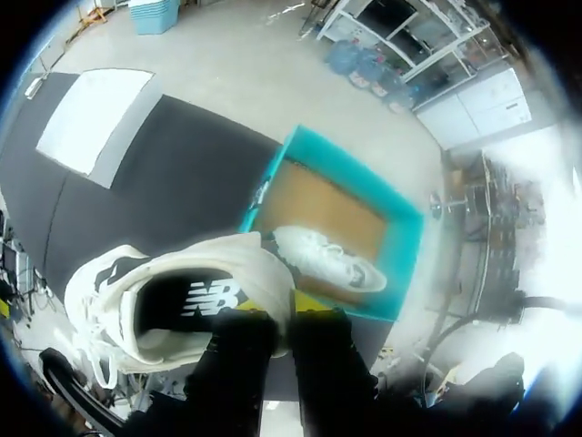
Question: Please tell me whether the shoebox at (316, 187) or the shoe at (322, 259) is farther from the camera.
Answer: The shoebox

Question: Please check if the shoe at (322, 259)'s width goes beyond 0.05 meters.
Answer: Yes

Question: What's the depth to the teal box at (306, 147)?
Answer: 38.2 centimeters

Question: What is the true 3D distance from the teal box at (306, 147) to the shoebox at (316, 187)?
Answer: 12.3 centimeters

